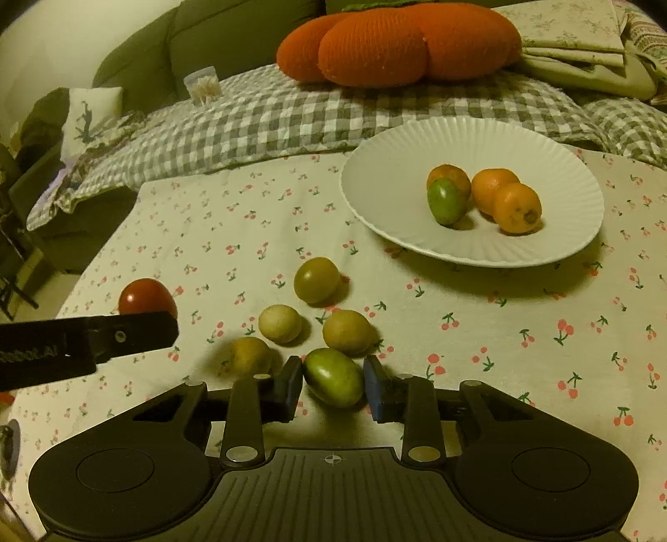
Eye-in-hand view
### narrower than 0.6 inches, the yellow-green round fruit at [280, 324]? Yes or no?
No.

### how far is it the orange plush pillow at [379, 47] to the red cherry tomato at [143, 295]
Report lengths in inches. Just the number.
12.7

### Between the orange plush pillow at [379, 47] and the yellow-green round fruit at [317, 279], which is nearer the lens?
yellow-green round fruit

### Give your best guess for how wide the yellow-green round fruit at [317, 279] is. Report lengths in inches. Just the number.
1.3

